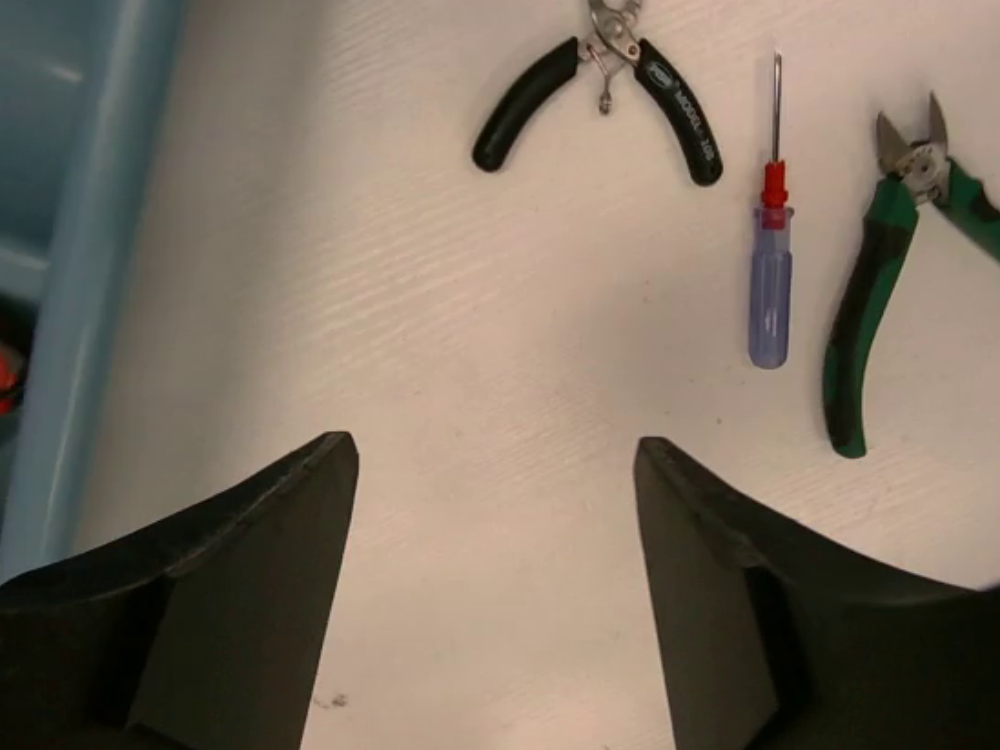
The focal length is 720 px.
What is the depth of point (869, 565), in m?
0.082
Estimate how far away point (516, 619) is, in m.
0.347
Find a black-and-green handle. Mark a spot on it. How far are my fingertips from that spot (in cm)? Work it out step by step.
Where the fingertips would meet: pixel (493, 450), depth ≈ 14.9 cm
Black-and-green handle: pixel (893, 217), depth ≈ 28.6 cm
Forward = object depth - fingertip depth = 28.6 - 14.9 = 13.7 cm
Right of the fingertips ≈ 15.7 cm
Down from the fingertips ≈ -7.9 cm
Distance = √(forward² + right² + down²) = √(13.7² + 15.7² + (-7.9)²) = 22.3 cm
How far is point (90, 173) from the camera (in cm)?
18.3
